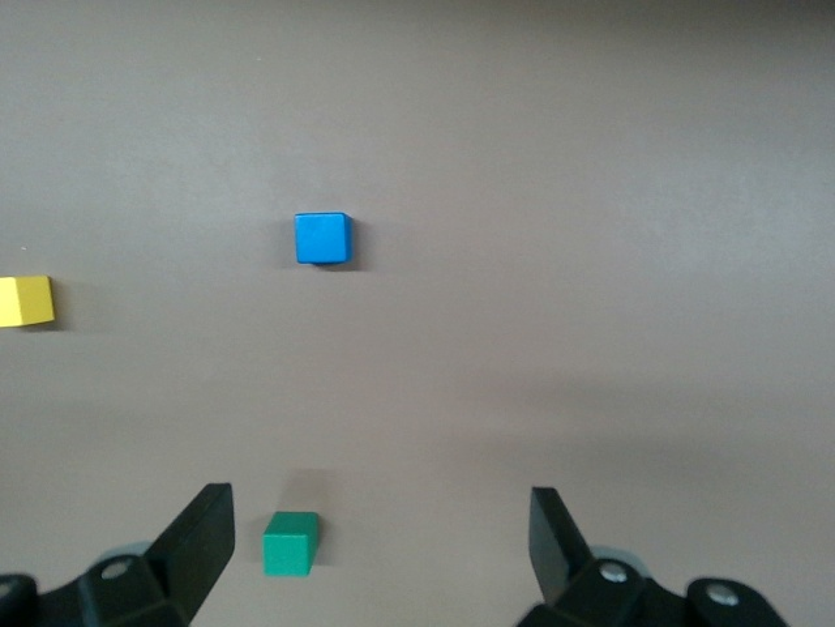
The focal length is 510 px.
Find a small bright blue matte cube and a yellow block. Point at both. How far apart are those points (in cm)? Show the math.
Small bright blue matte cube: pixel (322, 234), depth: about 49.9 cm
Yellow block: pixel (24, 294), depth: about 51.6 cm
Difference across the image: about 31.8 cm
Depth difference = 51.6 - 49.9 = 1.7 cm
Distance = sqrt(difference across the image^2 + depth difference^2) = sqrt(31.8^2 + 1.7^2) = 31.8 cm
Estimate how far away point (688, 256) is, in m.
0.56
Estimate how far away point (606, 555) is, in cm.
58.8
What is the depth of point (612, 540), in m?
0.59
